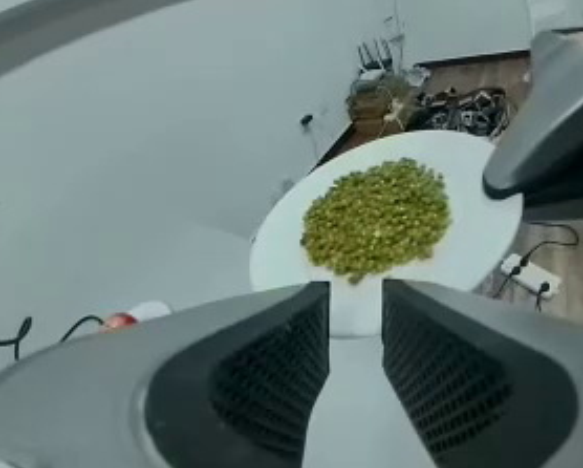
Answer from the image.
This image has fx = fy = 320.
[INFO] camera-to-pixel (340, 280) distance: 14.7 centimeters
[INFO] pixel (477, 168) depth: 14.3 centimeters
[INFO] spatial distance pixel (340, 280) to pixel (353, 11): 271.7 centimeters
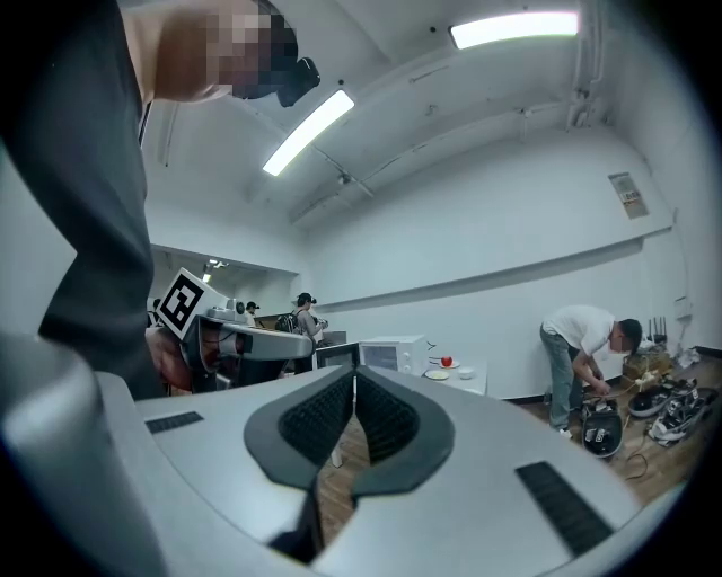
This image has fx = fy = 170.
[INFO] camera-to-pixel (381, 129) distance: 159.7 centimeters
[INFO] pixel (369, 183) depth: 235.4 centimeters
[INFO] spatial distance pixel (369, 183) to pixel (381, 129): 82.6 centimeters
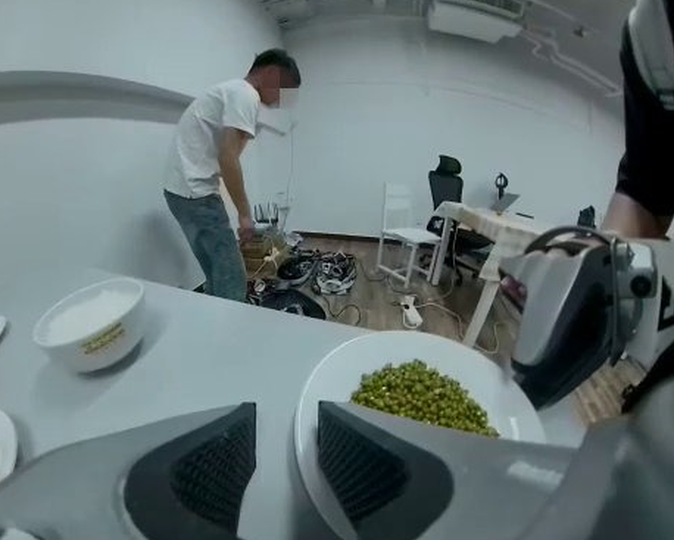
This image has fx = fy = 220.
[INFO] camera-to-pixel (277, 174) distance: 274.6 centimeters
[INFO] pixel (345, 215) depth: 312.7 centimeters
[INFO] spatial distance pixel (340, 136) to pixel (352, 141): 16.9 centimeters
